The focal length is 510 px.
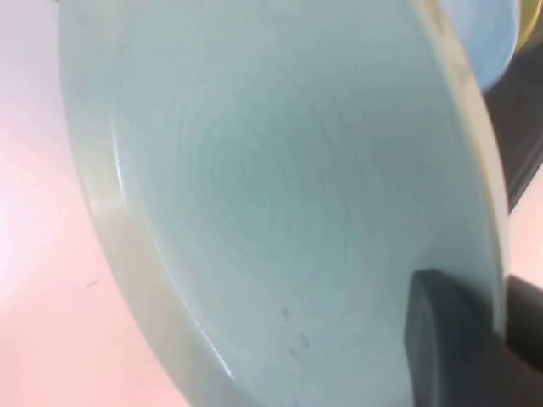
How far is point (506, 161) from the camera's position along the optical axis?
0.382 meters

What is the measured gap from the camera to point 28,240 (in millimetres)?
455

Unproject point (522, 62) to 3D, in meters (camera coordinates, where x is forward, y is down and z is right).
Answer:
(0.413, -0.118, 0.206)

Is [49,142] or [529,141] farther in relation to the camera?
[49,142]

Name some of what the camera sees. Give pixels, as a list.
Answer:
- plate [255, 187]

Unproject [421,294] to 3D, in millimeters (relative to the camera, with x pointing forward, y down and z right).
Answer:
(102, 17, 31)

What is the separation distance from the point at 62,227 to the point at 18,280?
57mm

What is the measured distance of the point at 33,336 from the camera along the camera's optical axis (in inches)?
16.70

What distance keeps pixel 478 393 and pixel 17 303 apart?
1.450ft

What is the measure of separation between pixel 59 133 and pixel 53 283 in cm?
14.6

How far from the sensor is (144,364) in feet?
1.312

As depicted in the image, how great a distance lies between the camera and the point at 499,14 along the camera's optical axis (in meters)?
0.311

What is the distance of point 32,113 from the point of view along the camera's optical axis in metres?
0.500

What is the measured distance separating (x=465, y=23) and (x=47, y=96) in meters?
0.383

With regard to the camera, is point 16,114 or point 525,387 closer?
point 525,387

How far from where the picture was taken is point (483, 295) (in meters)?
0.104

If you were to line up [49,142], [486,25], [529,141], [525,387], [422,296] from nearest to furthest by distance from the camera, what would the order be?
[525,387] < [422,296] < [486,25] < [529,141] < [49,142]

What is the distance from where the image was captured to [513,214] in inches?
15.84
